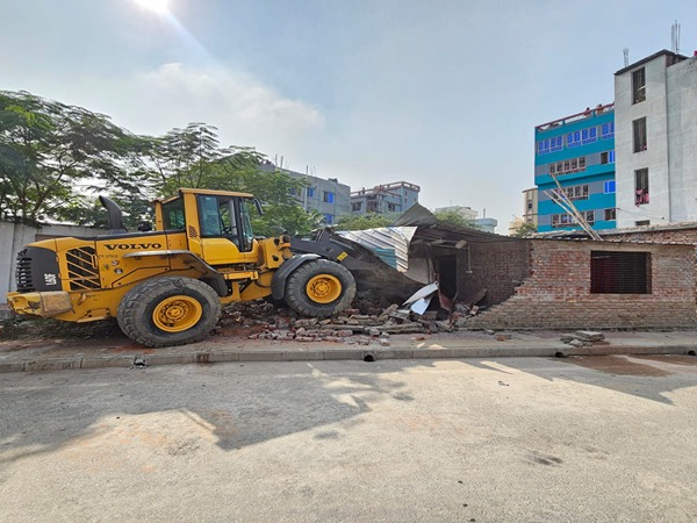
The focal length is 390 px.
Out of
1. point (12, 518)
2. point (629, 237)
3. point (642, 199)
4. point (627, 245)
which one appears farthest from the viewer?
point (642, 199)

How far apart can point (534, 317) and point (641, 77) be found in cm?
2170

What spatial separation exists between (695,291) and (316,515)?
12700mm

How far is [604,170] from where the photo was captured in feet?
98.7

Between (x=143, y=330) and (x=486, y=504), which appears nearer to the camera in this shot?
(x=486, y=504)

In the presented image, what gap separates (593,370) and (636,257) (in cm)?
545

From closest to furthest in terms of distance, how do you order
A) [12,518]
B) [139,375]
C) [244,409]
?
[12,518] → [244,409] → [139,375]

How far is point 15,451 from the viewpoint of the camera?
3025mm

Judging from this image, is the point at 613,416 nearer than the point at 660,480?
No

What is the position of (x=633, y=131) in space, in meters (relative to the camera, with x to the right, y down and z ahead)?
(16.45, -7.49, 22.63)

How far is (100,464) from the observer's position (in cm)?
284

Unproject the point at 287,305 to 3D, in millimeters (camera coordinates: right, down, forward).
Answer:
(-1394, 984, 8736)

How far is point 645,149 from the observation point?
22.0 metres

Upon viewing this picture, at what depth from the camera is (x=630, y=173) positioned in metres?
22.6

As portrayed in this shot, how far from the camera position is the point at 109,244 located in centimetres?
656

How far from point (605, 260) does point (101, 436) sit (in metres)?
11.0

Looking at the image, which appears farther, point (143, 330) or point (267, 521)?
point (143, 330)

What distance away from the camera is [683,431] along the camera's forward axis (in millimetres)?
3650

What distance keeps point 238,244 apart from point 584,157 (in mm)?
32813

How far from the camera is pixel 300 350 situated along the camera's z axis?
250 inches

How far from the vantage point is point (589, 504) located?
2426mm

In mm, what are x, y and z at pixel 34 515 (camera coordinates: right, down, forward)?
(-1839, 1482, 2230)

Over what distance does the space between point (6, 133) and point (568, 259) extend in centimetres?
1351
